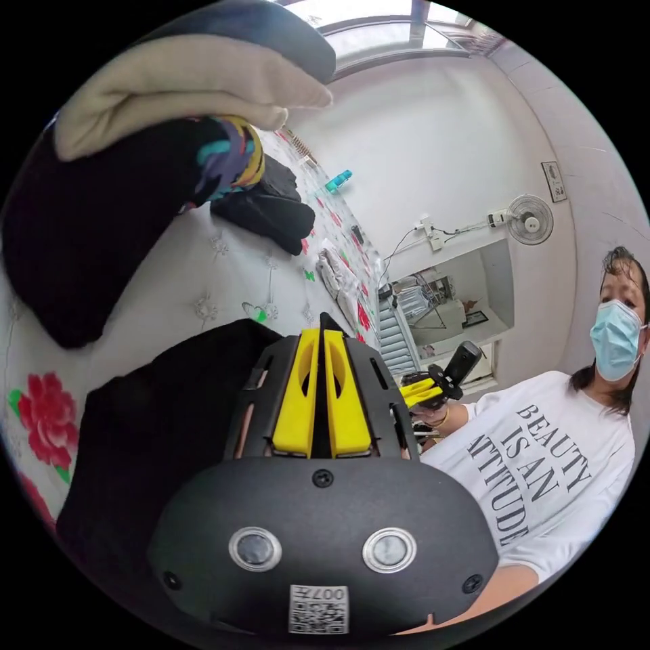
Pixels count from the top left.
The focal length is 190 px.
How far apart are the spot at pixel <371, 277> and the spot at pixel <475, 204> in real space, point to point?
~1.2m
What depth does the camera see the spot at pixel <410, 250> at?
Looks like 1.5m.
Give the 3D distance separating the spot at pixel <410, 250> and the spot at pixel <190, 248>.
About 1.7m.
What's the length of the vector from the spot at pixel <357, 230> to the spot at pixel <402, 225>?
~0.4m
